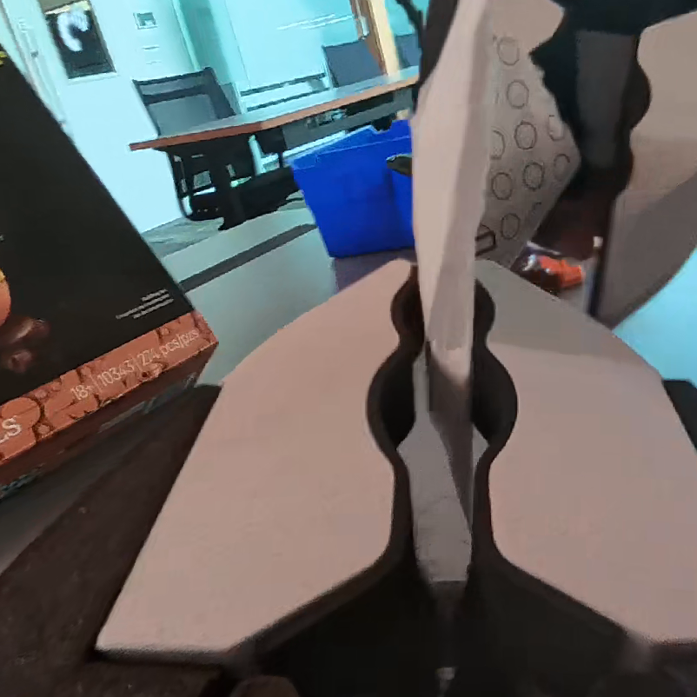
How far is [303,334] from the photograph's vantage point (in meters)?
0.108

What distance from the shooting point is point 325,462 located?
8.5 cm

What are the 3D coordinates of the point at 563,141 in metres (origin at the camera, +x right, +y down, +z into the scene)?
(0.053, -0.050, 0.160)

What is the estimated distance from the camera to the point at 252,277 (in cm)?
70.2

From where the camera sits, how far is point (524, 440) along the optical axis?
84mm

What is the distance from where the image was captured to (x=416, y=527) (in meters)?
0.269

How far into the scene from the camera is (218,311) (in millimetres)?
624

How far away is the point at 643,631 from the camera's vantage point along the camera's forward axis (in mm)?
63

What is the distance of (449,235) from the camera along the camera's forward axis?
4.16 inches

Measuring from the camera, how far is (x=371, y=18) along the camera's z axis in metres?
4.718
